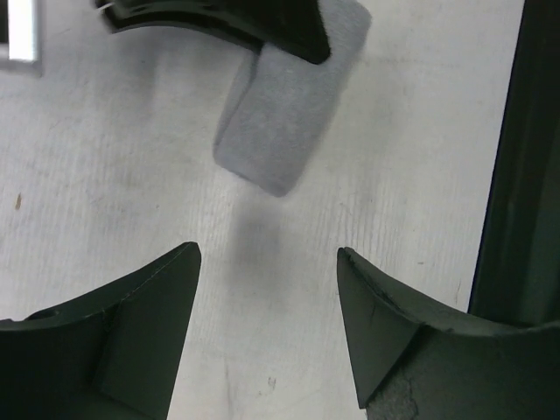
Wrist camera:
How far from the camera would you say the surface at <534, 248> is? Approx. 25.9 centimetres
How much distance separates the camera from the surface at <183, 47>? Approx. 24.9 centimetres
camera to the surface at <466, 38> distance pls Approx. 25.3 centimetres
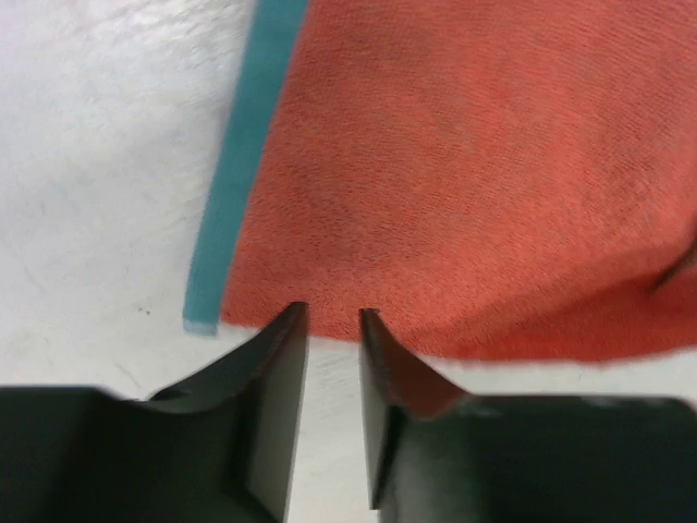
How far from the camera would you say the surface at <295, 35> is? Approx. 12.4 centimetres
How much distance separates the camera from the surface at <56, 67>? Approx. 12.1 centimetres
camera to the surface at <159, 241> distance pls Approx. 15.5 centimetres
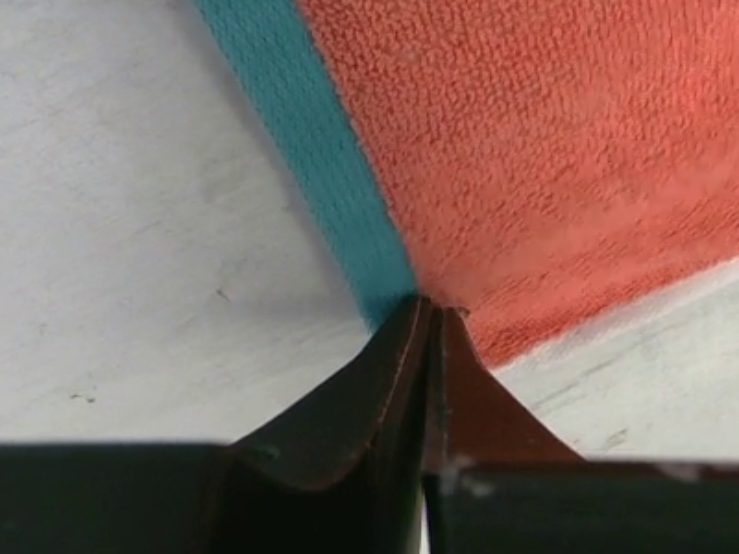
How far from the camera would you say the surface at <625, 250> is? Approx. 15.0 centimetres
How much distance separates the camera from the surface at <4, 290>? Approx. 13.5 centimetres
camera to the surface at <702, 423> distance pls Approx. 20.4 centimetres
